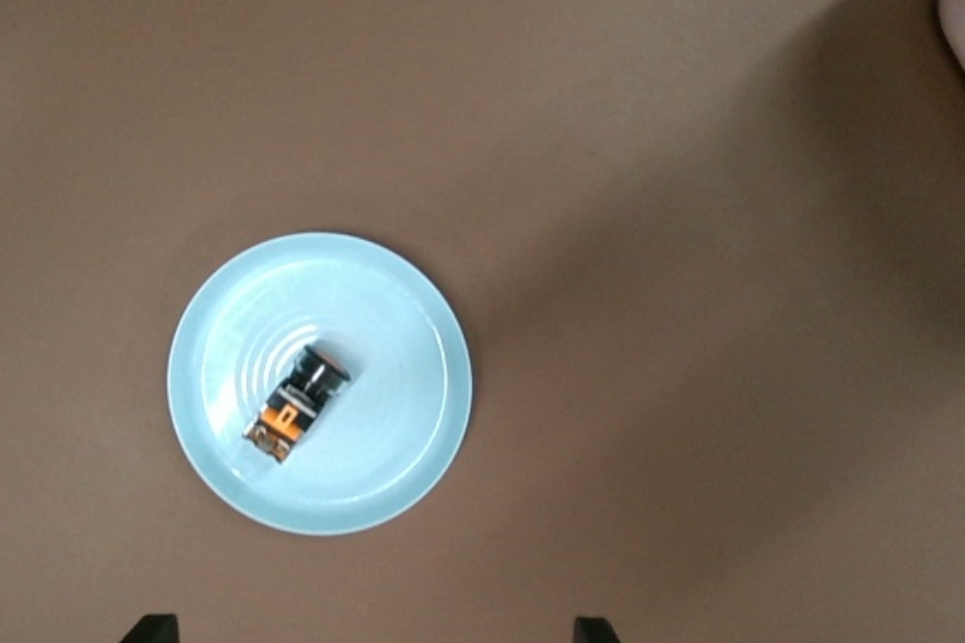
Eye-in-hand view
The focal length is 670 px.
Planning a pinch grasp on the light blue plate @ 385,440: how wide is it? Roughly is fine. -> 19 cm
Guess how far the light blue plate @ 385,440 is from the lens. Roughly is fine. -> 43 cm
